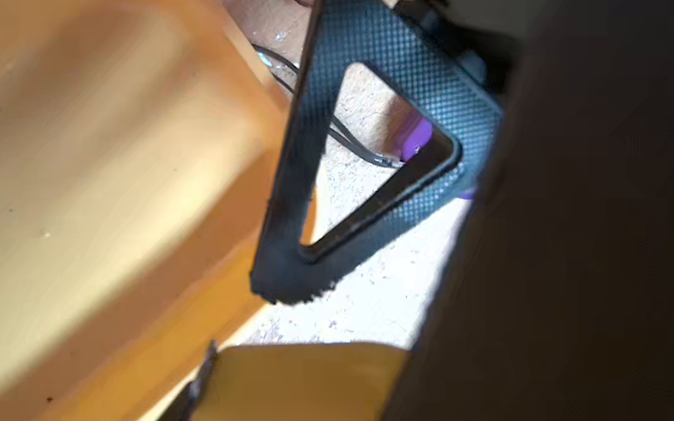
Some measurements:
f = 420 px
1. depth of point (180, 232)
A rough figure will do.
Looks like 23 cm.
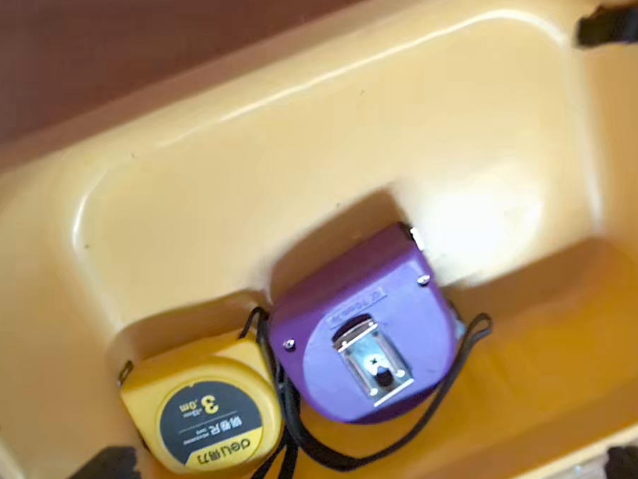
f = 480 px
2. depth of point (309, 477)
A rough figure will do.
Looks like 21 cm.
